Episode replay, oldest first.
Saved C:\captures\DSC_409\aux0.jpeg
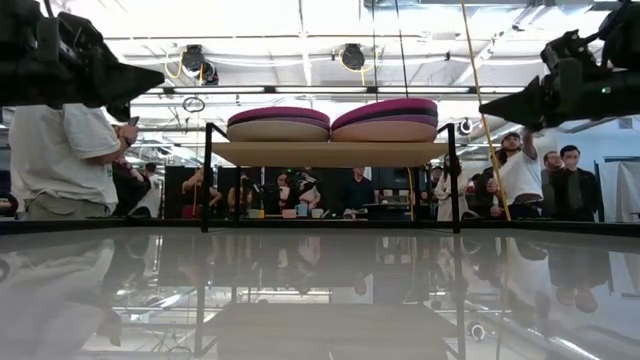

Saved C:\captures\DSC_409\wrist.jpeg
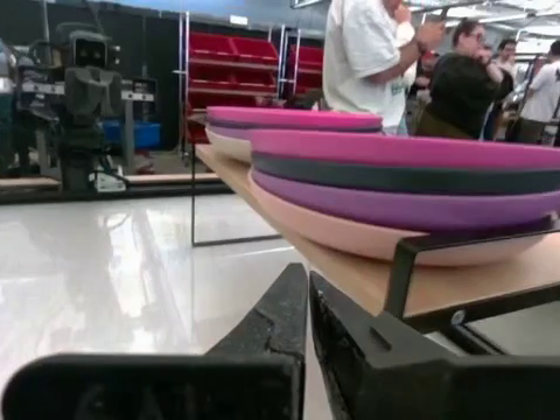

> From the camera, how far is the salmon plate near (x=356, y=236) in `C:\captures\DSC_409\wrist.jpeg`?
198 mm
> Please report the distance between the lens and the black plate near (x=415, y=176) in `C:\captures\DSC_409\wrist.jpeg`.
180 mm
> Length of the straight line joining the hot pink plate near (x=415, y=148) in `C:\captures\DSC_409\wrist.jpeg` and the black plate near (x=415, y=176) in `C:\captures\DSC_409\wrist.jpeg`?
13 mm
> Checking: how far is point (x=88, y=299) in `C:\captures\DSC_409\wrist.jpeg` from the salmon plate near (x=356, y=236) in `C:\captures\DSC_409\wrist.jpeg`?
330 mm
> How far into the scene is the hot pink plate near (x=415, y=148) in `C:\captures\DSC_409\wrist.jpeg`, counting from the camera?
181 mm
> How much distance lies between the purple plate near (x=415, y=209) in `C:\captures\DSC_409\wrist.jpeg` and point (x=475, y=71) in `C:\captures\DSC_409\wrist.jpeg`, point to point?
2884 mm
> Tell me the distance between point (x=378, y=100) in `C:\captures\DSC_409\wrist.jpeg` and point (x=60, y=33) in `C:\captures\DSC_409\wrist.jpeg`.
1227 mm
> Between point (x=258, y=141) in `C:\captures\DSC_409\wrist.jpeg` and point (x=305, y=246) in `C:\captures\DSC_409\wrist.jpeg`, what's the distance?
69 mm
